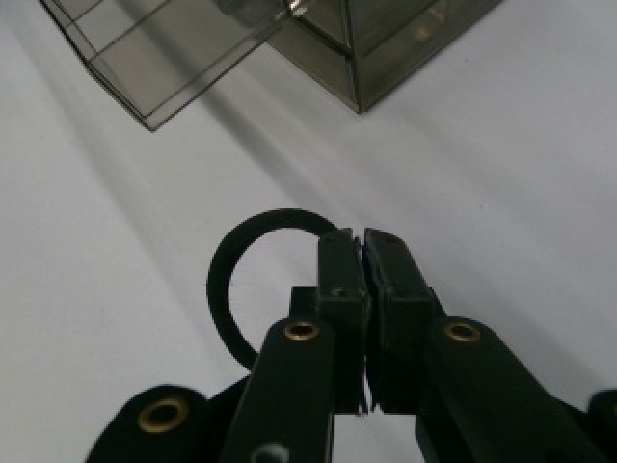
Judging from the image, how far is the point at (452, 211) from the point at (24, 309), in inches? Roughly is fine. 8 in
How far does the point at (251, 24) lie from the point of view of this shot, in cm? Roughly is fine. 14 cm
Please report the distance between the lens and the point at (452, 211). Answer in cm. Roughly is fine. 18 cm
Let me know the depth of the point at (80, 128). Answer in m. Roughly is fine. 0.25 m
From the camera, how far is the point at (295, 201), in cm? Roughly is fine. 20 cm
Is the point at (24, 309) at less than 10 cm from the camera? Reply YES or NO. NO
